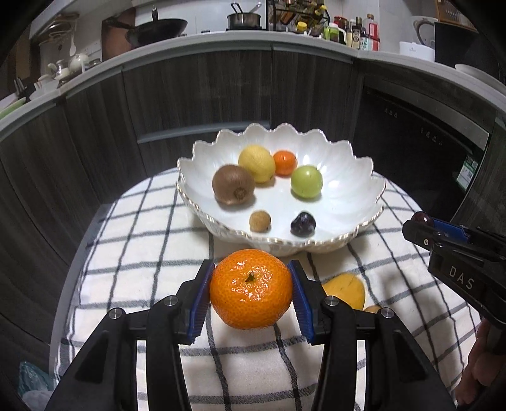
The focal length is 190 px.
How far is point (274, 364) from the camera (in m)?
0.13
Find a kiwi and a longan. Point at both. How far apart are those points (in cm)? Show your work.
Kiwi: at (233, 189), depth ≈ 24.5 cm
Longan: at (260, 221), depth ≈ 22.7 cm
Difference in the image plane ≈ 5.2 cm
Depth difference = 24.5 − 22.7 = 1.8 cm
Straight-line distance = √(difference in the image plane² + depth difference²) = √(5.2² + 1.8²) = 5.5 cm
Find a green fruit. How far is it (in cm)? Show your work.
Pixel: (307, 182)
Opposite edges: (306, 165), (306, 200)
Size in pixels = 200 − 165 = 35 px
True size ≈ 5.1 cm
Depth = focal length × true size ÷ size in pixels = 190 × 5.1 ÷ 35 = 27.7 cm
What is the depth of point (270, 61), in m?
0.56
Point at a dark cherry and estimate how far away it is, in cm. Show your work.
Pixel: (303, 224)
Opposite edges: (295, 236), (312, 216)
Size in pixels = √((312 − 295)² + (236 − 216)²) = 26 px
True size ≈ 3.2 cm
Depth = focal length × true size ÷ size in pixels = 190 × 3.2 ÷ 26 = 23.4 cm
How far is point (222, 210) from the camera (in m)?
0.27
